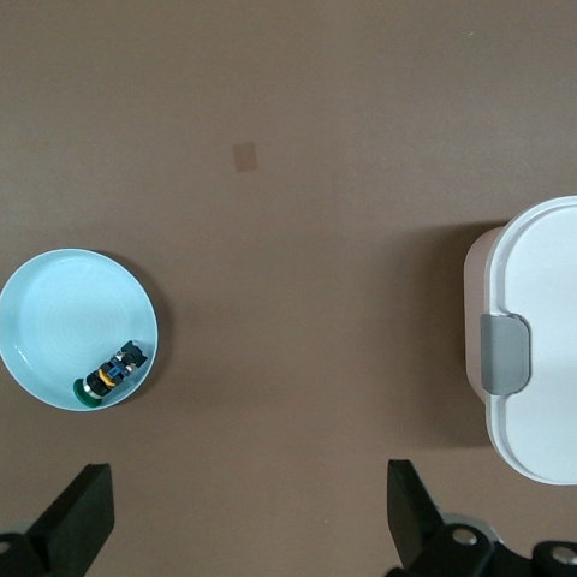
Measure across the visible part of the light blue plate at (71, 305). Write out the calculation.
Physical size ~ 18.4 cm
Edges: (76, 249), (76, 410)
Size in the image = 410 - 249 = 161 px
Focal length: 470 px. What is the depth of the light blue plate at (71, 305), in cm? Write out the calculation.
Distance = focal length * physical size / size in the image = 470 * 18.4 / 161 = 53.7 cm
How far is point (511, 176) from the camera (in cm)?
49.2
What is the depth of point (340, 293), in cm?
51.9
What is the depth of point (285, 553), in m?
0.568
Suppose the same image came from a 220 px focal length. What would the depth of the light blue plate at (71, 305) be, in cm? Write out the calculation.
Distance = focal length * physical size / size in the image = 220 * 18.4 / 161 = 25.1 cm
